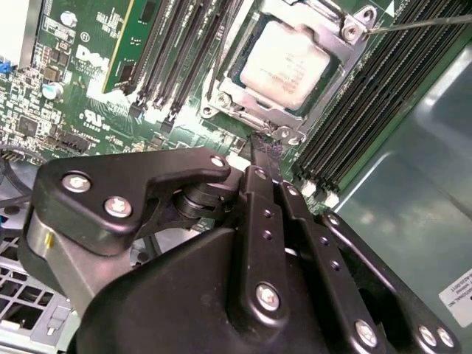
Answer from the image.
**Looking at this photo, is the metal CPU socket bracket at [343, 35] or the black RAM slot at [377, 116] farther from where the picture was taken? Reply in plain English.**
Out of the metal CPU socket bracket at [343, 35] and the black RAM slot at [377, 116], the one further from the camera is the black RAM slot.

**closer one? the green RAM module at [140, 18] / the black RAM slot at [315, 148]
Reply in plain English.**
Measured from the camera, the closer of the green RAM module at [140, 18] and the black RAM slot at [315, 148] is the green RAM module.

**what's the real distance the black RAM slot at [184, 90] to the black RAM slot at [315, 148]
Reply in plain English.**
Measured in 3D, the distance from the black RAM slot at [184, 90] to the black RAM slot at [315, 148] is 9.6 cm.

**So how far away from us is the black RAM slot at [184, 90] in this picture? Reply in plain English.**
From where the picture was taken, the black RAM slot at [184, 90] is about 18.3 cm away.

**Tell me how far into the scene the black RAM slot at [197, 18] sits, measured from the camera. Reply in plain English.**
Judging by eye, the black RAM slot at [197, 18] is 16.3 cm from the camera.

